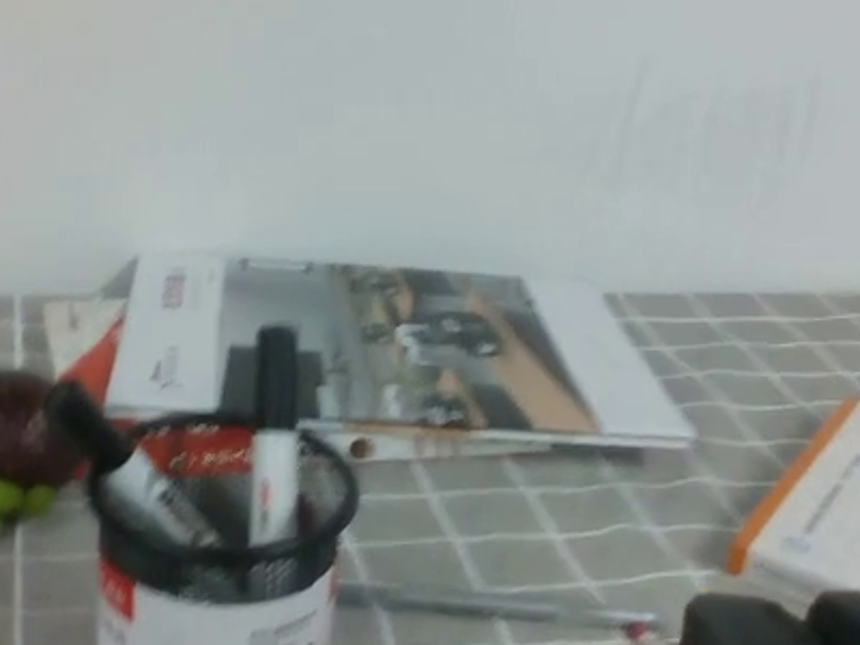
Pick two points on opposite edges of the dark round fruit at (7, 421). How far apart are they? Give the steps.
Actual span: about 5.0 cm
Endpoints: (7, 370), (7, 480)
Apparent span = 480 - 370 = 110 px
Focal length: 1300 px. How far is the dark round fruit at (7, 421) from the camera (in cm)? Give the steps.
Depth = focal length * actual span / apparent span = 1300 * 5.0 / 110 = 59.1 cm
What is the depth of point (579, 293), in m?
0.782
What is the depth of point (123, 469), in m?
0.419
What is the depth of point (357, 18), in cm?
72.5
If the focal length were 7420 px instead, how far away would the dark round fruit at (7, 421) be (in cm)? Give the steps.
Depth = focal length * actual span / apparent span = 7420 * 5.0 / 110 = 337.3 cm
